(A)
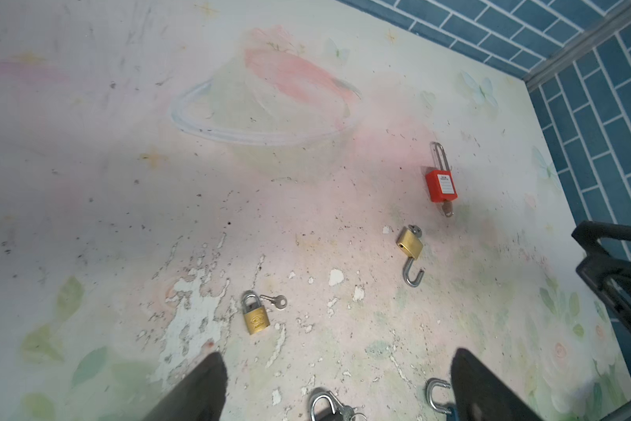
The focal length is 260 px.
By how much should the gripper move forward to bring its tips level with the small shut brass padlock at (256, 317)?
12.9 cm
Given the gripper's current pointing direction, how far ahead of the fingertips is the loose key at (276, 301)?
15.1 cm
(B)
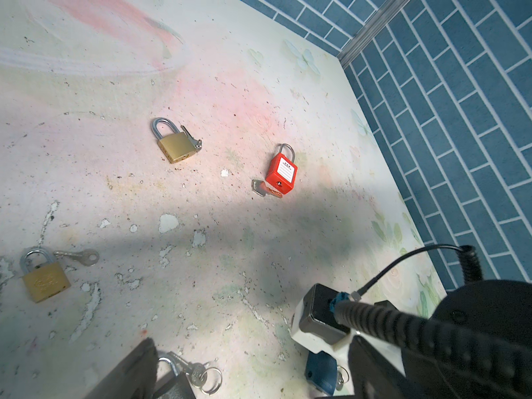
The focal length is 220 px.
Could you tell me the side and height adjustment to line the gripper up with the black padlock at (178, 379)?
5.6 cm left, then 10.2 cm down
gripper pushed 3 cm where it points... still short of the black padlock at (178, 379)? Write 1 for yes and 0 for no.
1
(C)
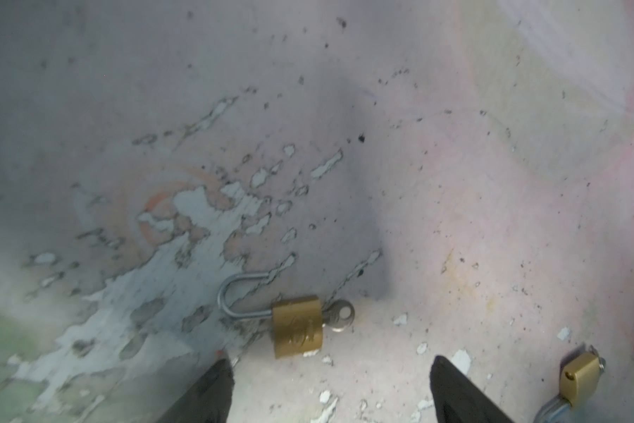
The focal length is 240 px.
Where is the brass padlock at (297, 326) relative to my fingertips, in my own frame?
1.2 cm left, then 1.3 cm up, then 0.8 cm forward
